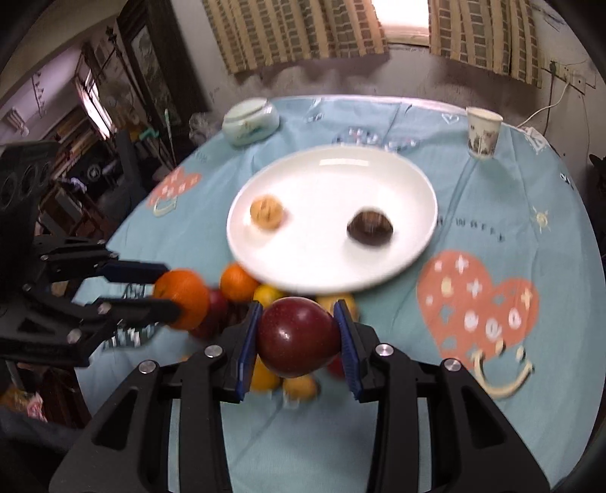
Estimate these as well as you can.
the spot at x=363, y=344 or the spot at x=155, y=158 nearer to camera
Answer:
the spot at x=363, y=344
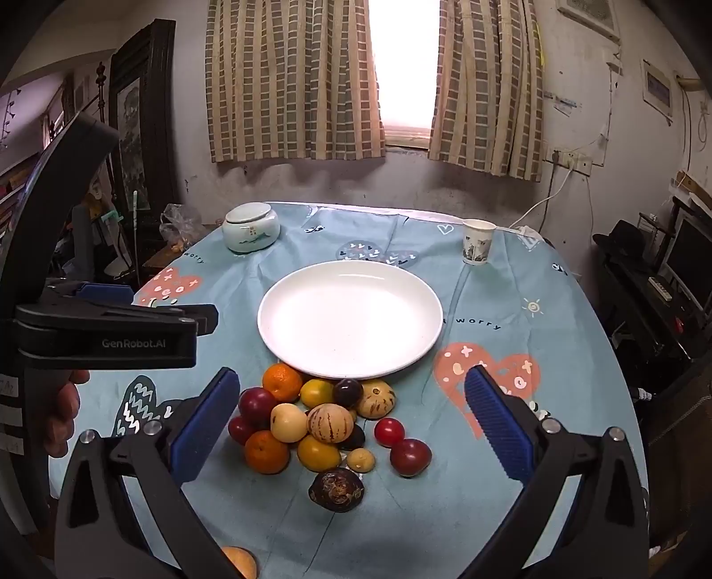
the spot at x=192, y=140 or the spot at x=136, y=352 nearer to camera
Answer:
the spot at x=136, y=352
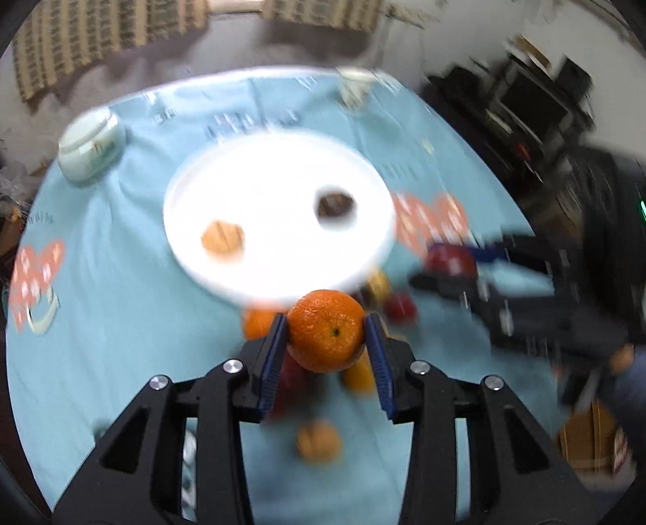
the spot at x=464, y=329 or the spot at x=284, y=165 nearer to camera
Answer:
the spot at x=464, y=329
